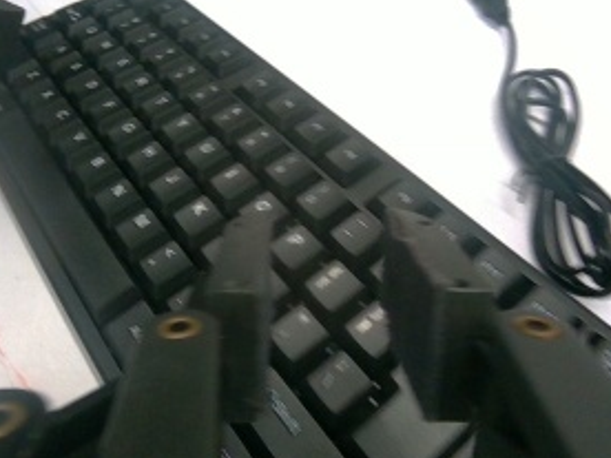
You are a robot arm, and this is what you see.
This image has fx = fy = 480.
Can you tell how far the point at x=558, y=282 is from the camera?
Options: 0.10 metres | 0.17 metres | 0.06 metres
Answer:
0.17 metres
How far are the point at x=558, y=282 and the point at x=142, y=65 from each other?
Options: 0.36 metres | 0.20 metres
Answer:
0.20 metres
Compute the norm of the vector from the point at x=339, y=3 to the point at x=52, y=142.
Options: 0.06 metres | 0.11 metres | 0.18 metres
Answer:
0.18 metres
From the camera's point of view, which is nearer: the point at x=87, y=178 or the point at x=142, y=65?
Options: the point at x=142, y=65 | the point at x=87, y=178
Answer:
the point at x=87, y=178
What is the distance between the camera and the point at x=339, y=3?
Options: 0.42 metres | 0.29 metres
Answer:
0.29 metres
What's the straight distance from the point at x=18, y=317 over to the point at x=87, y=178?
Options: 0.29 metres | 0.10 metres | 0.06 metres | 0.17 metres
Answer:
0.06 metres
Give the depth of the point at x=52, y=142 relative to the camera.
Options: 0.20 metres | 0.39 metres | 0.75 metres
Answer:
0.20 metres
Distance of the point at x=18, y=317 from the lens?
Options: 0.32 metres | 0.58 metres | 1.07 metres | 0.17 metres
Answer:
0.17 metres
